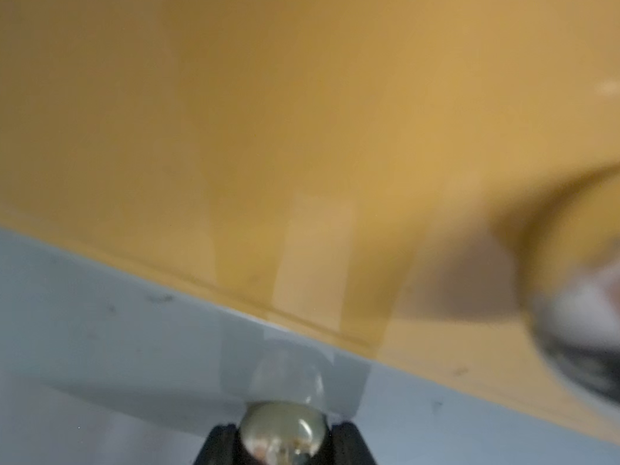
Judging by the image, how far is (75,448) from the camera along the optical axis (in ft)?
0.393

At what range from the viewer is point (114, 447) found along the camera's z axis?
0.411 feet

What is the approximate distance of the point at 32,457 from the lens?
0.113 meters

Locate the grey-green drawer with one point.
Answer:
(36, 309)

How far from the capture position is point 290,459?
0.081 metres

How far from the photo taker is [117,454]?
0.409 ft

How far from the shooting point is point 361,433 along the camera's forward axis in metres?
0.092
